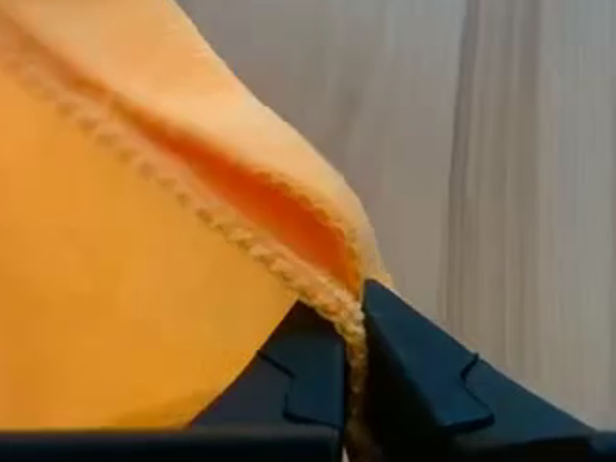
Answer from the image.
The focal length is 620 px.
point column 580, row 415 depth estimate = 16.1 centimeters
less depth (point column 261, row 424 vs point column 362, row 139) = point column 261, row 424
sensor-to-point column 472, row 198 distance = 18.1 centimeters
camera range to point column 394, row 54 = 19.8 centimeters
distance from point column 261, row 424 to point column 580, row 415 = 12.9 centimeters
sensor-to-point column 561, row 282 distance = 17.2 centimeters
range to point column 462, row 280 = 17.3 centimeters
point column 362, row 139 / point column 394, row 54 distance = 3.3 centimeters
